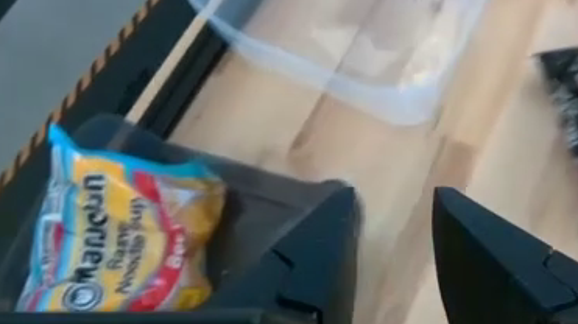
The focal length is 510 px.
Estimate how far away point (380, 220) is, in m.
0.364
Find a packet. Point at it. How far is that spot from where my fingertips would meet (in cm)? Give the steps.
Where the fingertips would meet: at (392, 211), depth ≈ 11.0 cm
Packet: at (131, 211), depth ≈ 30.5 cm
Ahead = object depth - fingertip depth = 30.5 - 11.0 = 19.5 cm
Right of the fingertips ≈ -14.0 cm
Down from the fingertips ≈ 3.4 cm
Total distance = sqrt(ahead^2 + right^2 + down^2) = sqrt(19.5^2 + (-14.0)^2 + 3.4^2) = 24.2 cm
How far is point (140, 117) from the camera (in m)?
0.402
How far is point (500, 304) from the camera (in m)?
0.070
